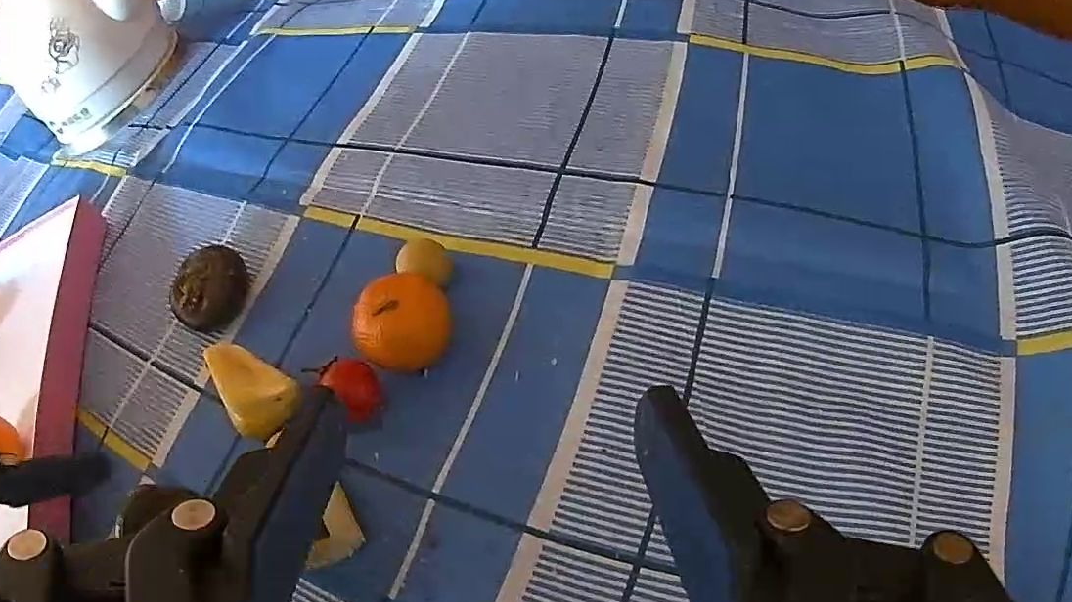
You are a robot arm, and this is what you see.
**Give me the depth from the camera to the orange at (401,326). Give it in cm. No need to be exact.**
Around 22 cm

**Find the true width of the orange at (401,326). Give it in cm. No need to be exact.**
Around 4 cm

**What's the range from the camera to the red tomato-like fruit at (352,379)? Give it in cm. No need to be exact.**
Around 22 cm

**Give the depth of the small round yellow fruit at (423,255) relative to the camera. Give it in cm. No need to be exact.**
Around 25 cm

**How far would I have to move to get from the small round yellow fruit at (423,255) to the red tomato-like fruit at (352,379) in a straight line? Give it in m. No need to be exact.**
Around 0.06 m

